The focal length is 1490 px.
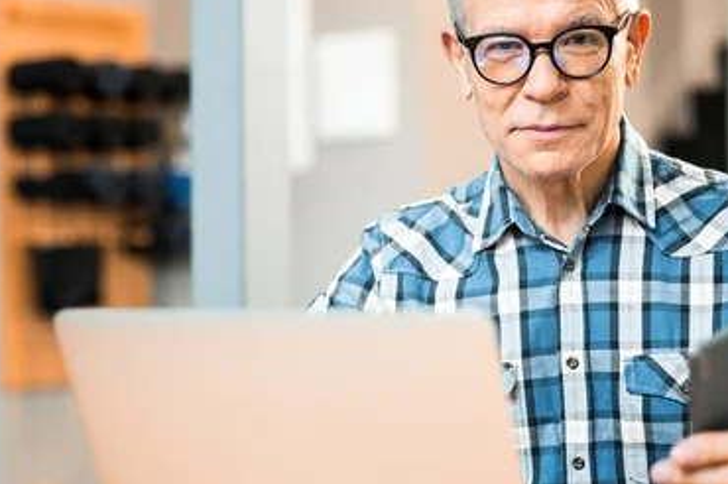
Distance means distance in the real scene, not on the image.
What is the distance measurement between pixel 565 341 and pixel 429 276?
0.72 ft

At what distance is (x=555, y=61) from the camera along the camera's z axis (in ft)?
6.12

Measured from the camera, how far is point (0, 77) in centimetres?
579

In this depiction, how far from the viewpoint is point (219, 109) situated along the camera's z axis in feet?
7.60

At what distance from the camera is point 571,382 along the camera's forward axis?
1967 mm

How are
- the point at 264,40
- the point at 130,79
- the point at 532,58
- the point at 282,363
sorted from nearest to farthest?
1. the point at 282,363
2. the point at 532,58
3. the point at 264,40
4. the point at 130,79

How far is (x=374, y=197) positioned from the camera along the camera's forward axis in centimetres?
629

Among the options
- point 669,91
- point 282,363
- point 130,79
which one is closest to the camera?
point 282,363

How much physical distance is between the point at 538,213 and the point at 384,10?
14.0ft

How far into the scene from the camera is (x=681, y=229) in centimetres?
200

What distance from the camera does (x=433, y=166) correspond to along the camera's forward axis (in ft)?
20.4

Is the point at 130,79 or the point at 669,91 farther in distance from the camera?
the point at 669,91

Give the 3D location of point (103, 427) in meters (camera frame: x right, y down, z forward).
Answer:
(-0.23, 0.17, 1.33)

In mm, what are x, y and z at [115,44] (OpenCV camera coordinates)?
(-1032, -820, 6231)

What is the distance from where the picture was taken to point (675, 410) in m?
1.94

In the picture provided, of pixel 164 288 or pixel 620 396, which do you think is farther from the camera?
pixel 164 288

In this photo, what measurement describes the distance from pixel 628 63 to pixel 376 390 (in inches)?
37.2

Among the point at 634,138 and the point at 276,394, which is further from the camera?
the point at 634,138

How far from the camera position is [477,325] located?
3.65 feet

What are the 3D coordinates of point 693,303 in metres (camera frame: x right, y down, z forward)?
(0.43, 0.08, 1.94)

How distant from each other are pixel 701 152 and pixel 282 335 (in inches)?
266

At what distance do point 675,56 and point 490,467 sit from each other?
733cm

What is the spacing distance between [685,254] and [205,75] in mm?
809
